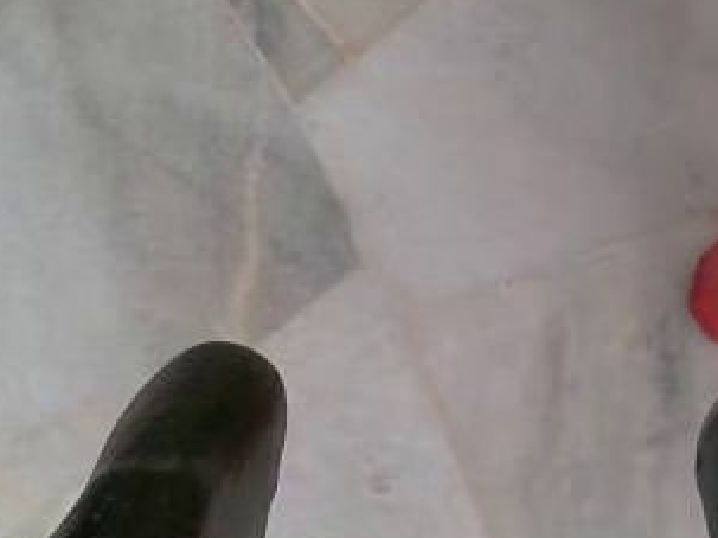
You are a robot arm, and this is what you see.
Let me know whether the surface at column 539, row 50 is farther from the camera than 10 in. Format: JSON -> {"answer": true}
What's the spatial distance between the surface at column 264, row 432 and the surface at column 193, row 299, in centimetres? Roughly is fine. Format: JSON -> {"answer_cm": 62}
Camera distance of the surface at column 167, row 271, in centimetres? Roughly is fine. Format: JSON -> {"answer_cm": 71}
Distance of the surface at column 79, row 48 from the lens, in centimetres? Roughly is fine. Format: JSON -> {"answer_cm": 77}
